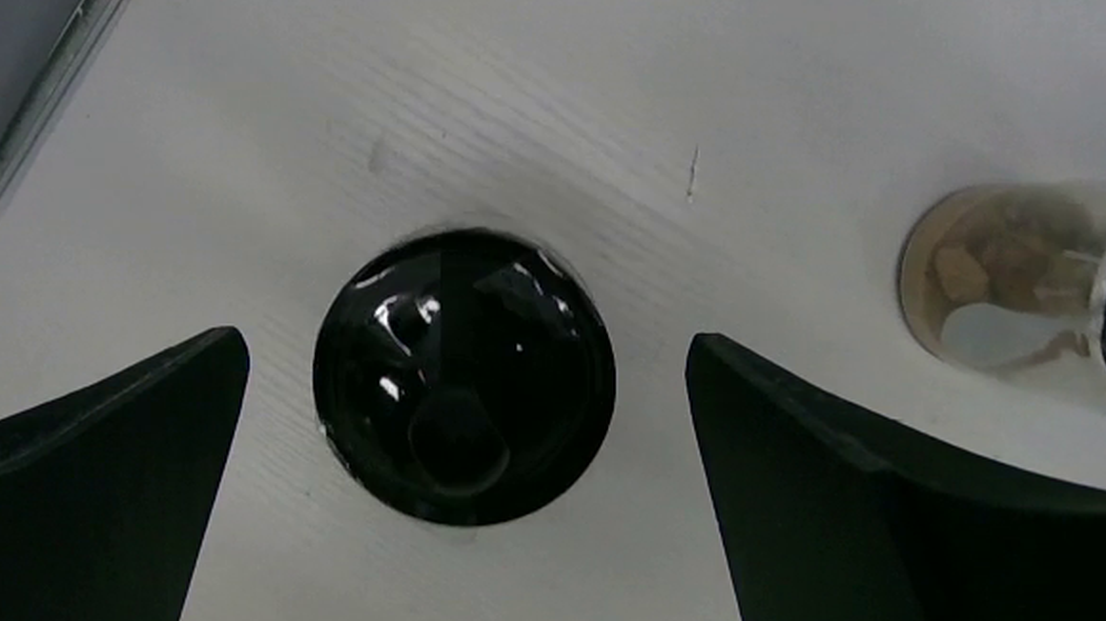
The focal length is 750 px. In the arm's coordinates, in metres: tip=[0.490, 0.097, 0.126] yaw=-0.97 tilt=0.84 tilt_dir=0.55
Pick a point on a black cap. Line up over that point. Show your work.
Black cap: pixel (464, 378)
Going straight down, the gripper lands at: (466, 346)
Gap right in the image ≈ -0.001 m
Gap up in the image ≈ -0.004 m
Image right, in the arm's axes = (cos(yaw), sin(yaw)) = (cos(-0.97), sin(-0.97)) = (0.565, -0.825)
Image up, in the arm's axes = (-sin(yaw), cos(yaw)) = (0.825, 0.565)
Move = gap right × image right + gap up × image up = -0.001 × (0.565, -0.825) + (-0.004) × (0.825, 0.565) = (-0.004, -0.001) m
Target = tip + move = (0.490, 0.097) + (-0.004, -0.001) = (0.486, 0.096) m
Distance to move = √((-0.004)² + (-0.001)²) = 0.004 m
Lined up before moving (within 0.02 m)? 0.004 < 0.02, so yes
